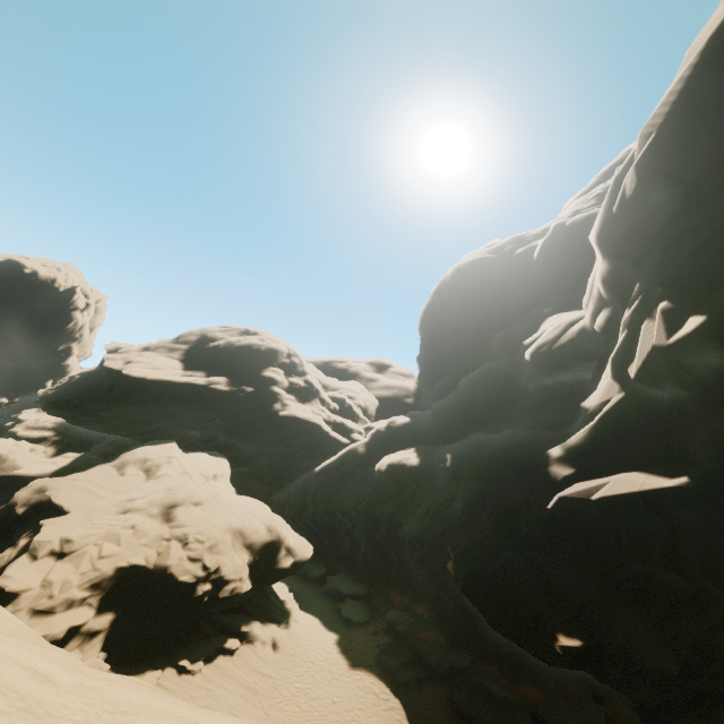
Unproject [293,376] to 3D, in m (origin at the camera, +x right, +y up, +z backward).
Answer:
(-9.68, -2.00, -51.22)

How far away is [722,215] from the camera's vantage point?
14.3m

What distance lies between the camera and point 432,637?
952 inches

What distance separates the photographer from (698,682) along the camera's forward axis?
39.6 feet

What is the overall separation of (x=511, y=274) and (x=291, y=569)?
5280cm

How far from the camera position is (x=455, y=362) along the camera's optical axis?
65.6 metres

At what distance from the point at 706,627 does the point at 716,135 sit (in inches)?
740

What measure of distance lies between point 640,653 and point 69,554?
81.3ft

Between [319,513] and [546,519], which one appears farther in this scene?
[319,513]

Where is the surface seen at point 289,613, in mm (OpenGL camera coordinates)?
(-5108, -17622, -25344)

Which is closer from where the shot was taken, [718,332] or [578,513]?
[718,332]

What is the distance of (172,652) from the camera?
1727 centimetres

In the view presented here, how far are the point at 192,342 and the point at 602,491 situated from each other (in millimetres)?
43525

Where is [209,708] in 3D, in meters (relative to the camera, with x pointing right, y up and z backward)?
(-6.50, -14.81, -15.46)

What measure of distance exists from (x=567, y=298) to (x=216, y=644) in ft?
140

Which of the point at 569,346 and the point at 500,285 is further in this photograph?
the point at 500,285

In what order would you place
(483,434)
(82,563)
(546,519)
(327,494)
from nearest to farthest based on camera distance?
1. (82,563)
2. (546,519)
3. (483,434)
4. (327,494)

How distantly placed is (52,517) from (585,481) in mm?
28949

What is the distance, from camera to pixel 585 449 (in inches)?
824

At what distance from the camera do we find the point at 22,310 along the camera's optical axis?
2137 inches

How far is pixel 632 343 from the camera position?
61.3ft

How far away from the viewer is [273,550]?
979 inches

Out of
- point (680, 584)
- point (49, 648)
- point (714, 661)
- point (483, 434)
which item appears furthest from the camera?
point (483, 434)
